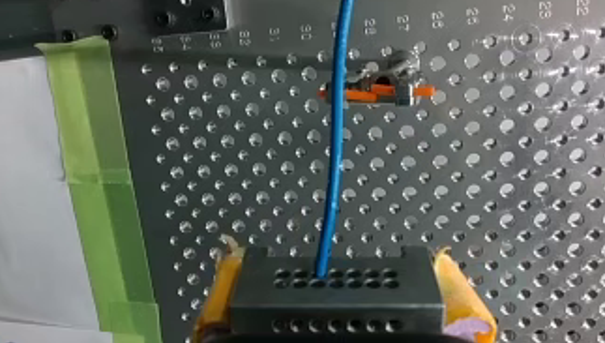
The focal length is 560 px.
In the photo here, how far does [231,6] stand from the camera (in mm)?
360

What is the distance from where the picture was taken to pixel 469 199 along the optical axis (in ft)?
1.158

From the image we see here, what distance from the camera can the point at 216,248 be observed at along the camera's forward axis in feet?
1.320

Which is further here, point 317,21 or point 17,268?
point 17,268

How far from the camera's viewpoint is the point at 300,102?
36.4 centimetres

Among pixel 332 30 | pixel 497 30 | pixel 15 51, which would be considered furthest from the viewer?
pixel 15 51

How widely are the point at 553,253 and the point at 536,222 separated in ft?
0.078

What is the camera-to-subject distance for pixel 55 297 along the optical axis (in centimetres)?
44.5

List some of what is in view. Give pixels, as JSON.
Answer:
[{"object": "grey connector block", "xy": [336, 297]}, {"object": "blue cable", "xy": [334, 134]}]

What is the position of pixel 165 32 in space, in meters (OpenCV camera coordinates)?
(-0.087, -0.088, 0.369)

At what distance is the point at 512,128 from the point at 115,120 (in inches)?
10.33

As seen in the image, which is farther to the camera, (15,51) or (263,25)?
(15,51)

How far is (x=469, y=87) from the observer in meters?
0.338

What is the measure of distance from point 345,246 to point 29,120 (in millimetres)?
241

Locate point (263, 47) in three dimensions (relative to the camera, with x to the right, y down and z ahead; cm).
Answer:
(-2.5, -7.8, 36.2)

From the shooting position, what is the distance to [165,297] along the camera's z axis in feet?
1.381

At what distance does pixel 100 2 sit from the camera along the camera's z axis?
0.379 meters

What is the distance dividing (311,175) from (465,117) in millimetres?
105
